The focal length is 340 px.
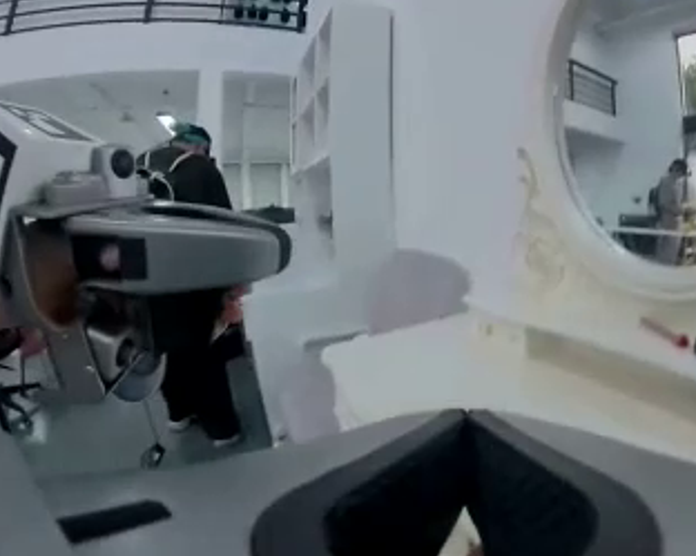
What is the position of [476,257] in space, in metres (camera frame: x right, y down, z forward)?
(0.342, -0.053, 0.864)

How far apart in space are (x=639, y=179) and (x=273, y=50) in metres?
3.705

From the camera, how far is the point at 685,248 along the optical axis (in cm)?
33.4

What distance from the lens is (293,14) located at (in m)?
3.210

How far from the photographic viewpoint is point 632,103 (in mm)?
385

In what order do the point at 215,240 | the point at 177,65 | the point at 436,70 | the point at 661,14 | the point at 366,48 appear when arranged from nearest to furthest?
the point at 215,240
the point at 661,14
the point at 436,70
the point at 366,48
the point at 177,65

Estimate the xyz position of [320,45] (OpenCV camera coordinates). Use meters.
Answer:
(-0.186, -1.042, 1.390)

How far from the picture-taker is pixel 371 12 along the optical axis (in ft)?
4.033

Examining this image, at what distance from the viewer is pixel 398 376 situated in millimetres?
596

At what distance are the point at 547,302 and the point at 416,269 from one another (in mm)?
626

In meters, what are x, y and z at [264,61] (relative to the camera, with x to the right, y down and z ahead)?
(-0.959, -2.126, 3.149)

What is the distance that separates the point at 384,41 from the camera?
126.0 centimetres

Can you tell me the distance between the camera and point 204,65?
3064 millimetres

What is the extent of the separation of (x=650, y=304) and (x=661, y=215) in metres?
0.149

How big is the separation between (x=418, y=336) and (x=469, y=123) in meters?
0.578

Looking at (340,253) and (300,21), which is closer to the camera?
(340,253)

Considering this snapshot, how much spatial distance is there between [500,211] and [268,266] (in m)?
0.717

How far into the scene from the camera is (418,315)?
1.170 meters

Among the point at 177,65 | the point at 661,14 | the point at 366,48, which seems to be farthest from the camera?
the point at 177,65

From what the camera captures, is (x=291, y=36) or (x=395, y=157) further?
(x=291, y=36)

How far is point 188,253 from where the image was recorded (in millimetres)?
152

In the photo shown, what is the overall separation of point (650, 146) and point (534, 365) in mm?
439

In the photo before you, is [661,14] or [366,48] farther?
[366,48]
